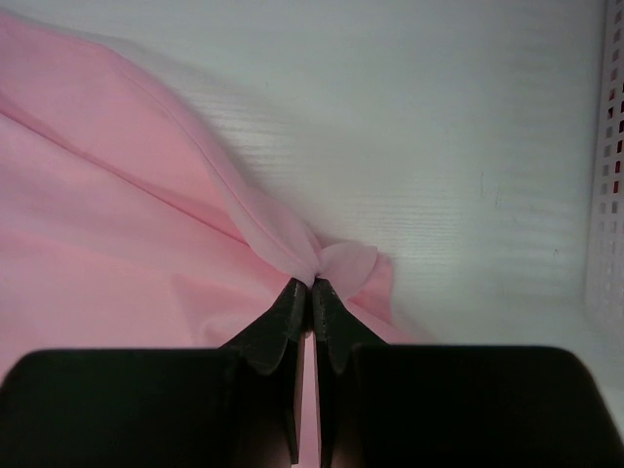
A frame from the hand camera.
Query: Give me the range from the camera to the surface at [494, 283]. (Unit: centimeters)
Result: 23.4 cm
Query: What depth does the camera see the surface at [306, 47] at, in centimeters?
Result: 23.1 cm
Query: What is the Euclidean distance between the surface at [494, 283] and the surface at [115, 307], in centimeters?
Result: 24.2 cm
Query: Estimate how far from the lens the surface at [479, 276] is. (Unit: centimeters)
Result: 23.4 cm
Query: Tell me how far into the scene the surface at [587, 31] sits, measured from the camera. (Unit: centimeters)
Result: 22.8 cm
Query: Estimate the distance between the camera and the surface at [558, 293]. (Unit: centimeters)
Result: 23.4 cm
